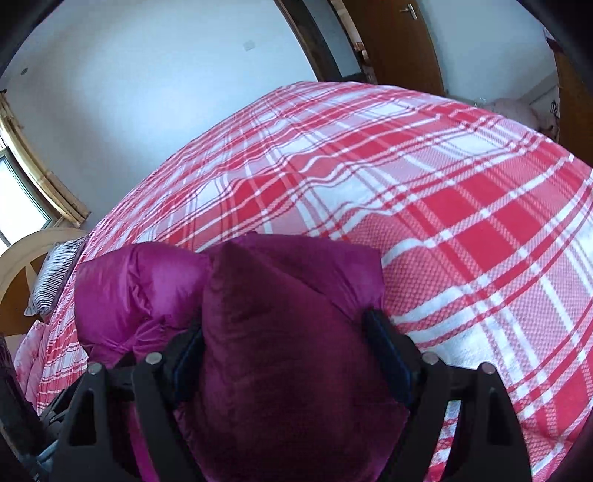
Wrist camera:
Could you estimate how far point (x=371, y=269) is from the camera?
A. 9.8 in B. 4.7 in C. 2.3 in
B
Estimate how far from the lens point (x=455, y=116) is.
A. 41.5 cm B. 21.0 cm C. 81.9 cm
B
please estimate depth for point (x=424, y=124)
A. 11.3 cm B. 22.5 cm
B
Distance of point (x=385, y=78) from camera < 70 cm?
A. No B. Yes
A
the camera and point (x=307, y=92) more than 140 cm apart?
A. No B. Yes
A
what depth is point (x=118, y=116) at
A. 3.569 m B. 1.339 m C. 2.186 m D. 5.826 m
B
